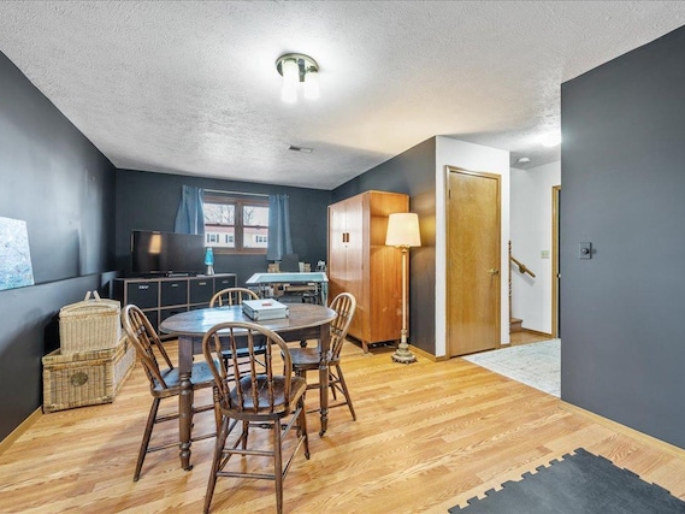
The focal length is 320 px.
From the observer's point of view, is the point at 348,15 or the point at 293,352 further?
the point at 293,352

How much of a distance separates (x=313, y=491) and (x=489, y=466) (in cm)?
97

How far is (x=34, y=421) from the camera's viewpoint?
2271 millimetres

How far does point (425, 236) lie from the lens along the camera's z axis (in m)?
3.66

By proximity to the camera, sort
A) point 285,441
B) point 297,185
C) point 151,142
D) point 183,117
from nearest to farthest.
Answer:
point 285,441
point 183,117
point 151,142
point 297,185

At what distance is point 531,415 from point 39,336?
363cm

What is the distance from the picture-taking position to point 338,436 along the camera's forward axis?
2.05 m

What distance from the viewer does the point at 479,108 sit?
9.27 ft

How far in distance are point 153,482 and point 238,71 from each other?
254 cm

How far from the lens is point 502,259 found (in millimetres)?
3875

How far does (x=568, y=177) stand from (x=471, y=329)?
6.35 ft

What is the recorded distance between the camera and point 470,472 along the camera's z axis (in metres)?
1.71

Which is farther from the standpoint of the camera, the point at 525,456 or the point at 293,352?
the point at 293,352

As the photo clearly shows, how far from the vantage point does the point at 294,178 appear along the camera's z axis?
17.7ft

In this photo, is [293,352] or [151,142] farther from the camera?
[151,142]

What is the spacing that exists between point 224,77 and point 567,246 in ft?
9.36

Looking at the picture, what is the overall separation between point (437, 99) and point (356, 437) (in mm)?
2626

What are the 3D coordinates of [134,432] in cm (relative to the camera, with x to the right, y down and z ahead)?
(-136, 115, 213)

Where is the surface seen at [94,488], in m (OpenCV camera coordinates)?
(-1.23, 1.15, 1.63)

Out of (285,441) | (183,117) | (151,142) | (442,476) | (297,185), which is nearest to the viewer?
(442,476)

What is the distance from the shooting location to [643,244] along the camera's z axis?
198cm

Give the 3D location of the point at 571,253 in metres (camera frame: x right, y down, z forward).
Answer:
(1.73, -0.03, 2.39)

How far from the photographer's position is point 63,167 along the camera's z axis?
2981 millimetres
